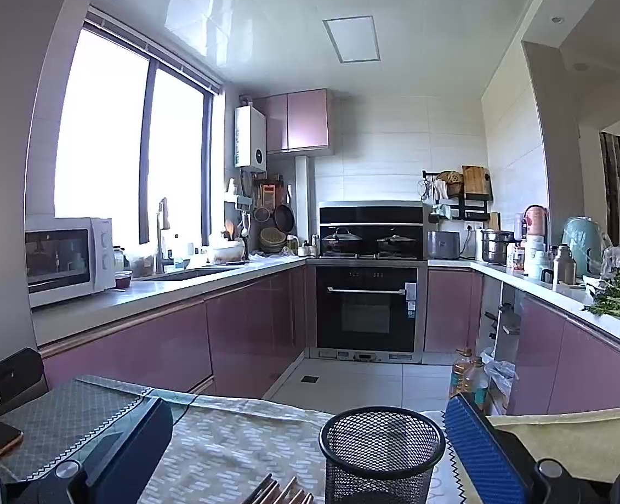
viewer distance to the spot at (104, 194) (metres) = 1.5
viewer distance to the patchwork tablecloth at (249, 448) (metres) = 0.3
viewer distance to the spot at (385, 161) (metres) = 2.9
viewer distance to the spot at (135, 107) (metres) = 1.7
